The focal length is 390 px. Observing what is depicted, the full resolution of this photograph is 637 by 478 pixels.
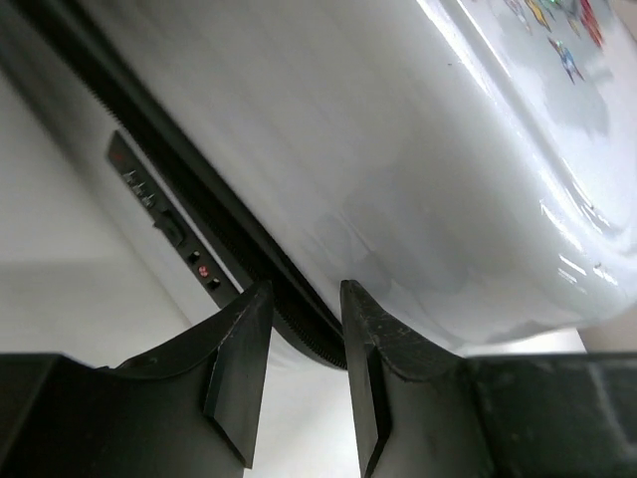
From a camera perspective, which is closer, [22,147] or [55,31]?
[55,31]

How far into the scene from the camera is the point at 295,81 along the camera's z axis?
118 millimetres

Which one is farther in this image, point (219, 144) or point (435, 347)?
point (219, 144)

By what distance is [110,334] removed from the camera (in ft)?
0.716

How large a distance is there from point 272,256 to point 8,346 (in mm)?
146

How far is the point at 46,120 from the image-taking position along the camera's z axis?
0.232m

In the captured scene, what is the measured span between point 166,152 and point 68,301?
11.8 centimetres

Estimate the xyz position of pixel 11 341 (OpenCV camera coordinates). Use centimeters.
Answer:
(-15.3, 4.8, 19.1)

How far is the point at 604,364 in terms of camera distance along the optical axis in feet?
0.108

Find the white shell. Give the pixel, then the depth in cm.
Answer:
[398,150], 11.5 cm

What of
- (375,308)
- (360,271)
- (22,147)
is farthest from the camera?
(22,147)

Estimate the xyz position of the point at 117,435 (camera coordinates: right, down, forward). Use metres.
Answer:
(-0.024, 0.023, 0.046)

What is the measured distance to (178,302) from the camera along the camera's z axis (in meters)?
0.240

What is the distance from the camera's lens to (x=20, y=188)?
0.218 m

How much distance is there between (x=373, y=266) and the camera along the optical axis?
0.459ft

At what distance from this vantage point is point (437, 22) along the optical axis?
0.328 ft

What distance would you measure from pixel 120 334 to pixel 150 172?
0.344 feet

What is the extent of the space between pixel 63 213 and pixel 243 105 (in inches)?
6.26
